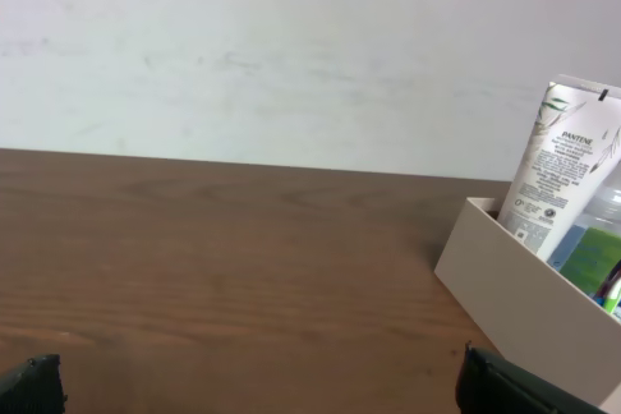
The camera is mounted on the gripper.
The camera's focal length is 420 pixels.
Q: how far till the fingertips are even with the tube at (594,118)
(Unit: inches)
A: 9.8 inches ahead.
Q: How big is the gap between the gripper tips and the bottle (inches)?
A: That's about 16.3 inches.
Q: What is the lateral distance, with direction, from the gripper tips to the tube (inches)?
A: 10.4 inches right to line up with the tube.
